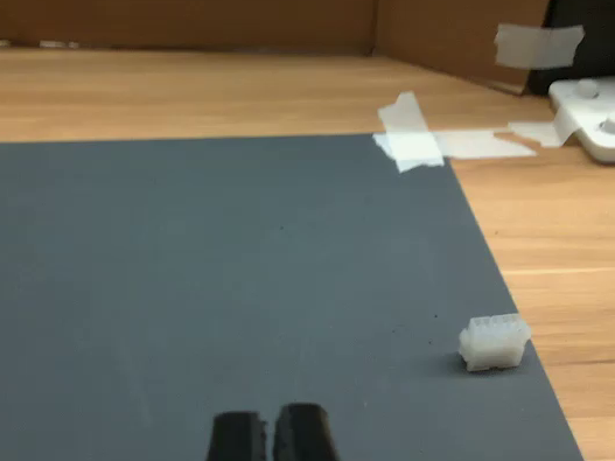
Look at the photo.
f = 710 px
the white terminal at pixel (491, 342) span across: 31 mm.
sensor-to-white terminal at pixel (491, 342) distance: 317 mm.
